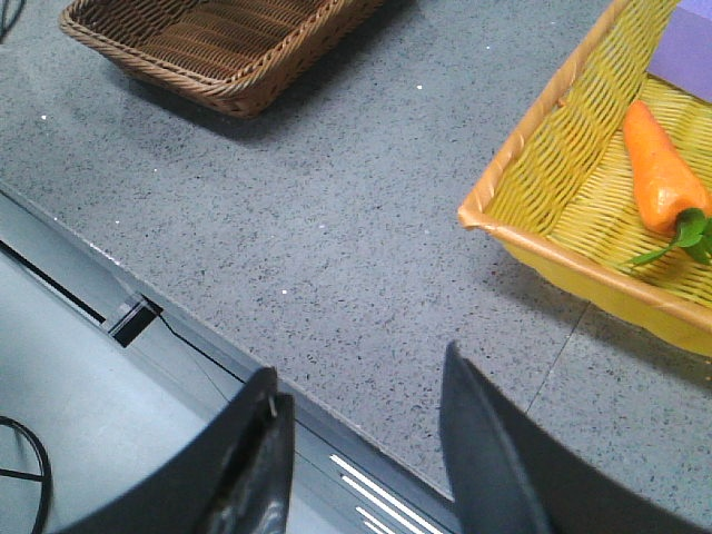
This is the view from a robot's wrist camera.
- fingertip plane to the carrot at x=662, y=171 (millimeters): 249
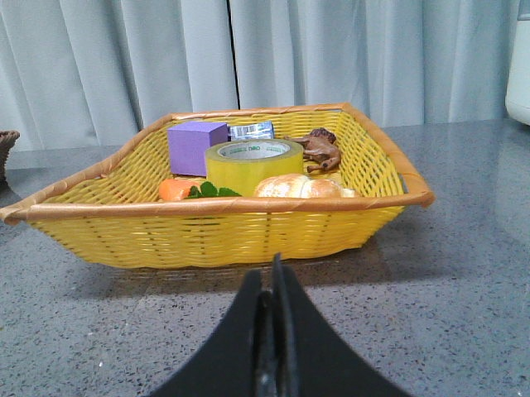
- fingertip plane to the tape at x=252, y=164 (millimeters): 291
